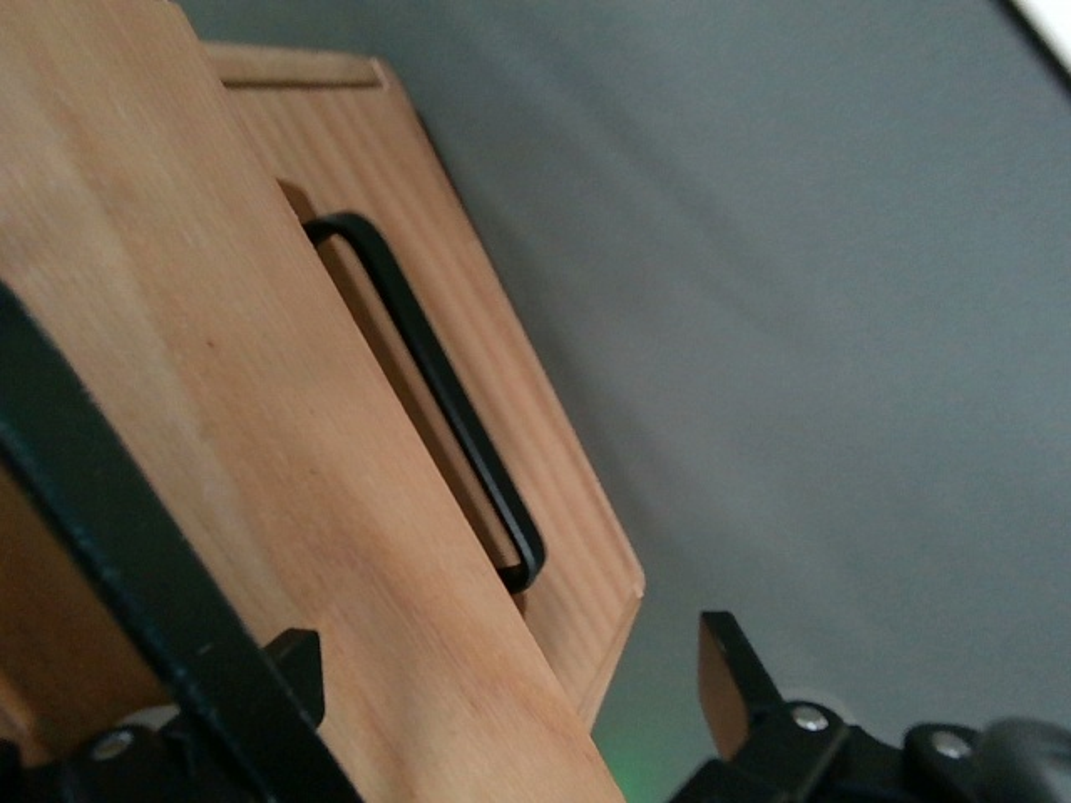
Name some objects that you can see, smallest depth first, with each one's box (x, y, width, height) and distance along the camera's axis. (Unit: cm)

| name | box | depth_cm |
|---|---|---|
| wooden cabinet | [0, 0, 639, 801] | 13.8 |
| wooden cabinet | [209, 43, 434, 680] | 28.4 |

